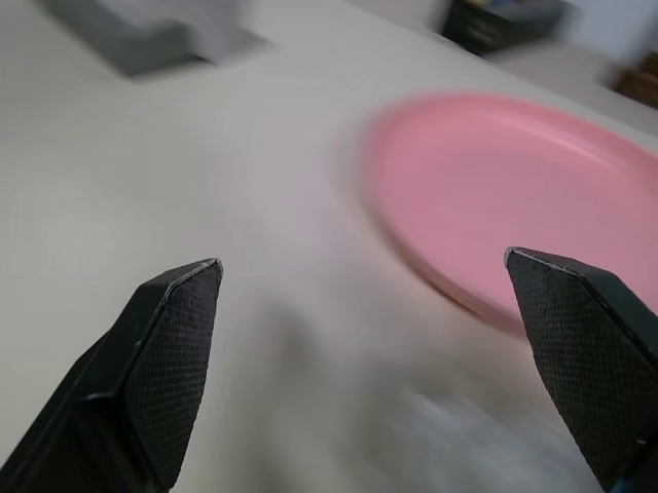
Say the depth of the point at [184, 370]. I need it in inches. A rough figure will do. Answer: 3 inches
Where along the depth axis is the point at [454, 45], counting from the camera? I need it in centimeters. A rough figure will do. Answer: 44 centimeters
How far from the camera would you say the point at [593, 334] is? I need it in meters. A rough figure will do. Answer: 0.07 meters
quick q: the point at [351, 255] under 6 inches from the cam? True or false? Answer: false
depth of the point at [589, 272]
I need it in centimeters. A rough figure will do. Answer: 8 centimeters
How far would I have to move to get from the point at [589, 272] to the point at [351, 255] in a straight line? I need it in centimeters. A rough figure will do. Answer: 12 centimeters
